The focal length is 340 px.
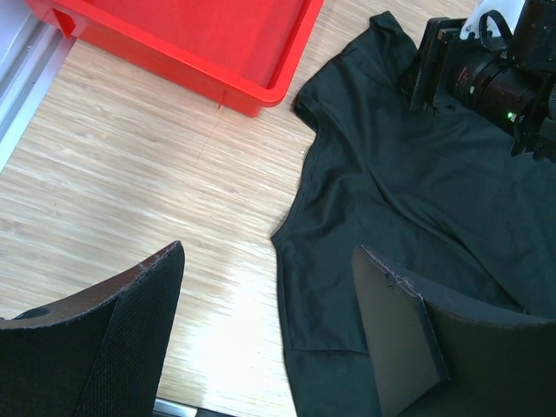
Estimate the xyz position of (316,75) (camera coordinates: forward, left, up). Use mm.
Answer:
(432, -48, 172)

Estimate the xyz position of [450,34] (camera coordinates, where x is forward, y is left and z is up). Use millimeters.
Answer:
(337, -171, 176)

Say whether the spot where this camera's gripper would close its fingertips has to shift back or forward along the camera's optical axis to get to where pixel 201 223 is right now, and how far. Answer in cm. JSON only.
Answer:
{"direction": "forward", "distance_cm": 21.8}

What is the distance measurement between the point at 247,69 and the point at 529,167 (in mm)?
433

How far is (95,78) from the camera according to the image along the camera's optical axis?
367 millimetres

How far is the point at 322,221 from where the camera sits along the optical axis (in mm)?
401

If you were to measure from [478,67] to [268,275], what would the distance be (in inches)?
11.71

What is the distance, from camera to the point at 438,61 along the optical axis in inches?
14.11

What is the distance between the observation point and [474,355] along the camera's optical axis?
0.063 metres

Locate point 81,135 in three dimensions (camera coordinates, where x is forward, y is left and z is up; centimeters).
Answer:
(35.2, 20.6, 7.8)

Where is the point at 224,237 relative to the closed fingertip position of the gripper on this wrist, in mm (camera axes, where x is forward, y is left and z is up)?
(221, 55, -11)

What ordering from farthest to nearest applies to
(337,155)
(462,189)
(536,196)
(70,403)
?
(536,196) → (462,189) → (337,155) → (70,403)

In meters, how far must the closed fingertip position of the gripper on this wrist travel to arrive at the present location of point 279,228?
0.236

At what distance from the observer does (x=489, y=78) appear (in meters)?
0.314

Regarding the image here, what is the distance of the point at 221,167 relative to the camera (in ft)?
1.260

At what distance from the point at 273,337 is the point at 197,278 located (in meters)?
0.102

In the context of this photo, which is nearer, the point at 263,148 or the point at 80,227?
the point at 80,227

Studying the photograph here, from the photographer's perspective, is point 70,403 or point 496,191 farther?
point 496,191

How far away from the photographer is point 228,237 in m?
0.372

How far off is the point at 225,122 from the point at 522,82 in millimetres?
291

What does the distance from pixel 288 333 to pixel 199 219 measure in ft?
0.512

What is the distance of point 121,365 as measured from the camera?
0.085m

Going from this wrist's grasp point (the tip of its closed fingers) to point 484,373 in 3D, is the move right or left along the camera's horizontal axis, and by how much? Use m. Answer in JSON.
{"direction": "right", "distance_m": 0.041}

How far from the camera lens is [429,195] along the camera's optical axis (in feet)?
1.463

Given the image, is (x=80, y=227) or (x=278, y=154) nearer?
(x=80, y=227)

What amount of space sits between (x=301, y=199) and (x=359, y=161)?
3.59 inches

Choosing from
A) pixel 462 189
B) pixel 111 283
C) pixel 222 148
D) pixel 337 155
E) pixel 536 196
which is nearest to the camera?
pixel 111 283
